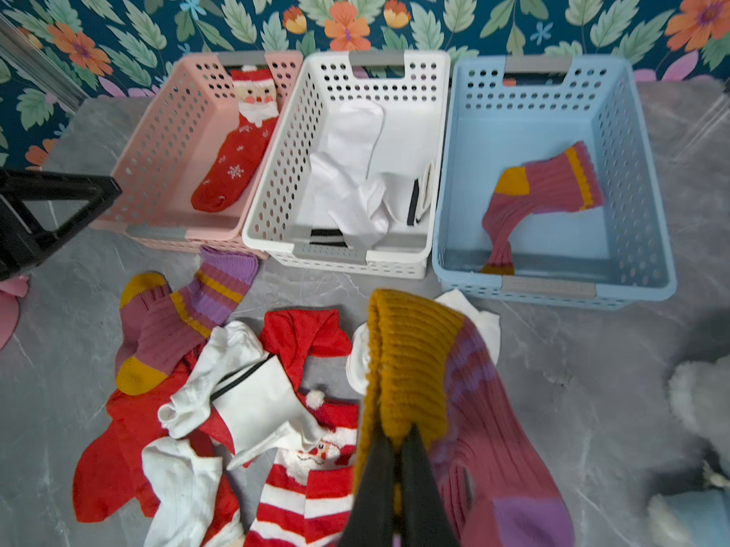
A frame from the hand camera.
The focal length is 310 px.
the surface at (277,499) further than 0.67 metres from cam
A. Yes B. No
B
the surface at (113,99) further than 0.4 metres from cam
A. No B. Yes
B
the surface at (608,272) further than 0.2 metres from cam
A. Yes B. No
A
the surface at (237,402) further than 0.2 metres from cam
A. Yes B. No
A
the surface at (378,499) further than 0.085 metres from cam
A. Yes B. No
B
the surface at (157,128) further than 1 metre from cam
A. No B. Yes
A
